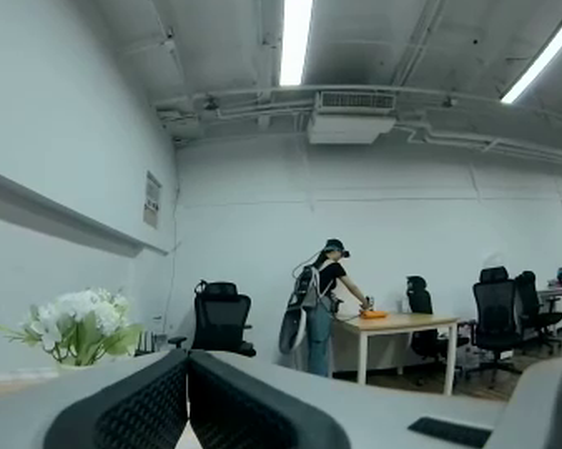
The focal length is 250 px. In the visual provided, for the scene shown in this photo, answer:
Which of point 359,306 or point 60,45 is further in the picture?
point 359,306

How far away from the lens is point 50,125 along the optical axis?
854 mm

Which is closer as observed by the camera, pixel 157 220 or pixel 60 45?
pixel 60 45

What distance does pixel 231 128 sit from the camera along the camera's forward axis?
10.325ft

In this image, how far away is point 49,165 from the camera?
0.861 m

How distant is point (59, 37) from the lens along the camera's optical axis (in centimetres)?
82.2

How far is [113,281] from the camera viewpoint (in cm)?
167.1

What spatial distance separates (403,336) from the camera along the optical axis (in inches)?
114.87

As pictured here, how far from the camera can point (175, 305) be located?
2600 mm

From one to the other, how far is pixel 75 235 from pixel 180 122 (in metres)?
1.898

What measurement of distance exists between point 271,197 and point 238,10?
196.7 cm

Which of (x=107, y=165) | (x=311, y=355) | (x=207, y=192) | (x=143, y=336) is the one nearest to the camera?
(x=107, y=165)

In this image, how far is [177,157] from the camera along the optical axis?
3026 millimetres

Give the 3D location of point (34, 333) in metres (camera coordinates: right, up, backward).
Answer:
(-0.268, -0.132, -0.176)

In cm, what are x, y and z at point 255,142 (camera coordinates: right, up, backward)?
(-29.4, 106.0, -318.7)

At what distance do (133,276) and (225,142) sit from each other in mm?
2062

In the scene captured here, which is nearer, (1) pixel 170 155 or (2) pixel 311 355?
(2) pixel 311 355

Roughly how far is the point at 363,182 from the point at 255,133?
1473 millimetres

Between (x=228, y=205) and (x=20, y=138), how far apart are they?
2367 millimetres

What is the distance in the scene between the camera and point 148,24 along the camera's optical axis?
1444 mm

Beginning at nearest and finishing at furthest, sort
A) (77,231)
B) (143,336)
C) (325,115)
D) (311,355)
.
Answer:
(77,231), (143,336), (311,355), (325,115)

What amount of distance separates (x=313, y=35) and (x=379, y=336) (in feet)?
10.483

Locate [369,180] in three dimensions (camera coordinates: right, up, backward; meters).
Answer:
(1.121, 0.538, -3.272)
